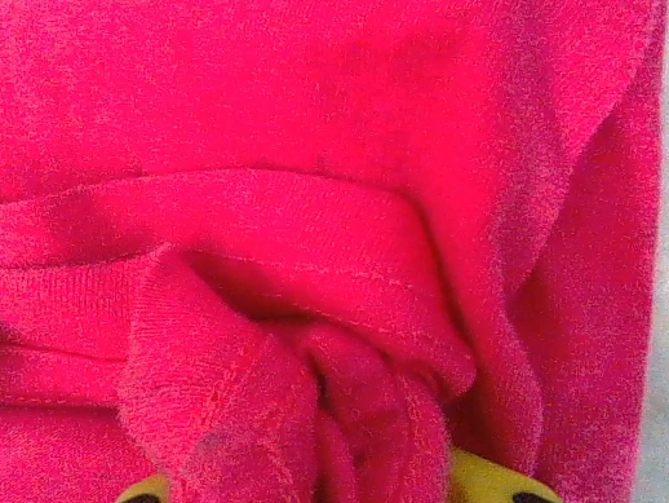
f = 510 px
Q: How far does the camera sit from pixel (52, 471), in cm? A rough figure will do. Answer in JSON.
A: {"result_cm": 10}
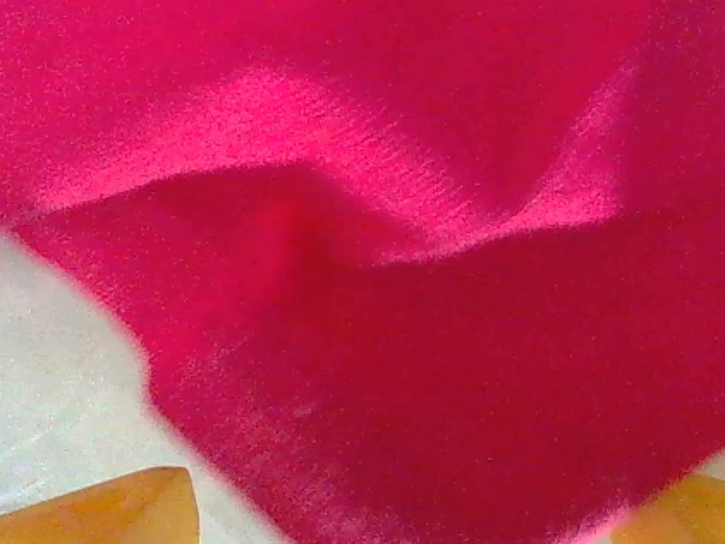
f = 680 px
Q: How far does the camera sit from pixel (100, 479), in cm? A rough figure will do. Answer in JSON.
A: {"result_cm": 12}
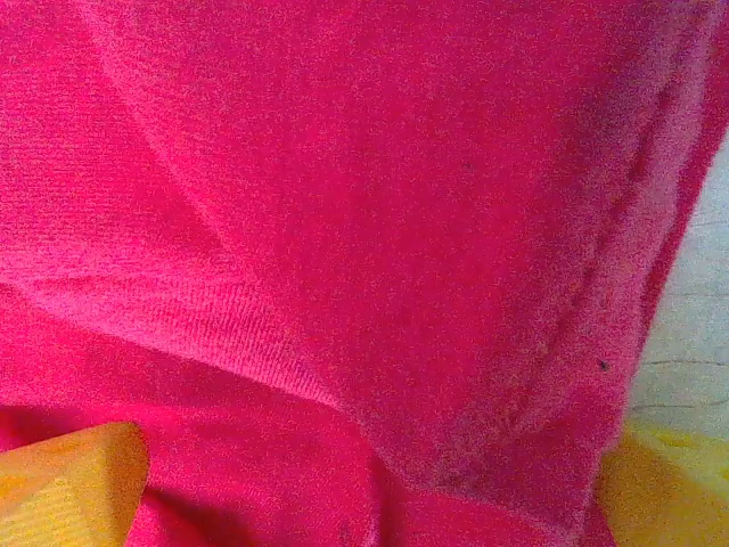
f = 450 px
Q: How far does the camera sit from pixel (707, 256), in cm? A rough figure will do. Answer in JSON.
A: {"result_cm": 7}
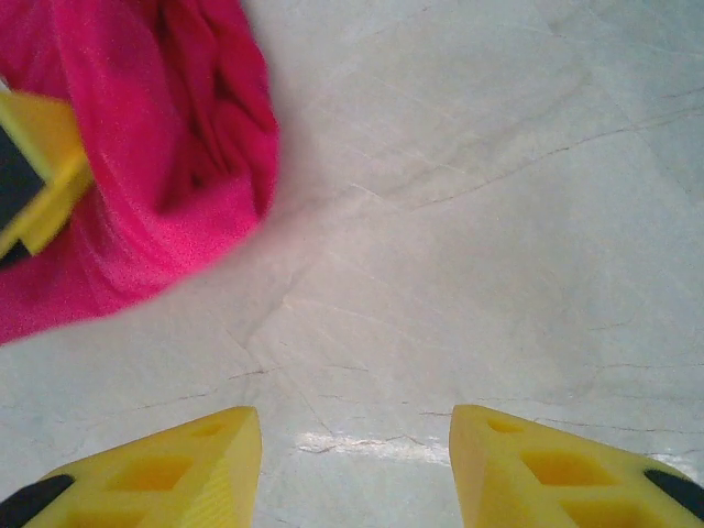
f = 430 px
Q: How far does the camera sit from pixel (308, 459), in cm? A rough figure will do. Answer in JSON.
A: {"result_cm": 23}
